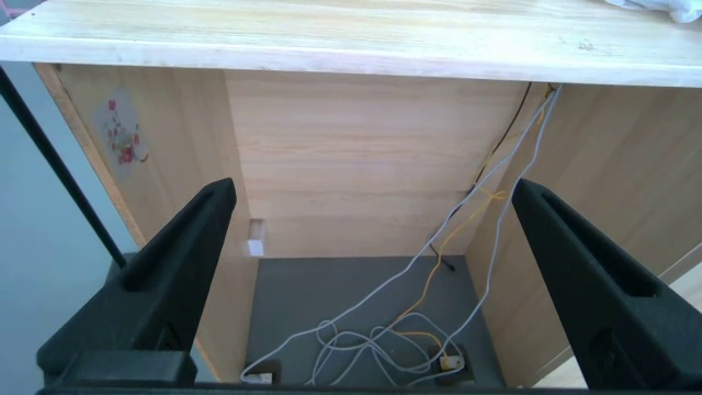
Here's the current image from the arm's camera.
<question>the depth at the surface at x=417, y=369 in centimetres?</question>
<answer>105.5 cm.</answer>
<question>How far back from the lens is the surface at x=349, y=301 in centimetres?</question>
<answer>Its depth is about 115.9 cm.</answer>
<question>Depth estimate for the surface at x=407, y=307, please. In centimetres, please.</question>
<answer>Depth: 116.1 cm.</answer>
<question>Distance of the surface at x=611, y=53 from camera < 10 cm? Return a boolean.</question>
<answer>false</answer>
